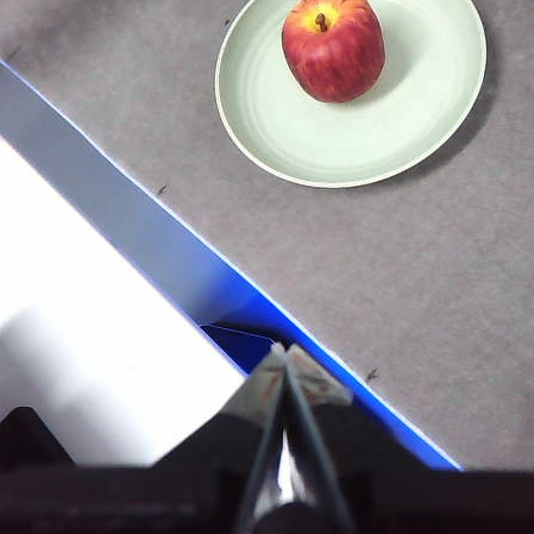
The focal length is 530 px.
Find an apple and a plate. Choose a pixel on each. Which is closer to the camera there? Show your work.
Apple: at (333, 43), depth ≈ 35.8 cm
Plate: at (420, 108), depth ≈ 39.7 cm
Compare the depths: 35.8 < 39.7
Closer to the camera: apple
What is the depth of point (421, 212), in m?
0.38
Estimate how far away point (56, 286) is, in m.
0.43
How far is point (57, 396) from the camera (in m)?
0.40
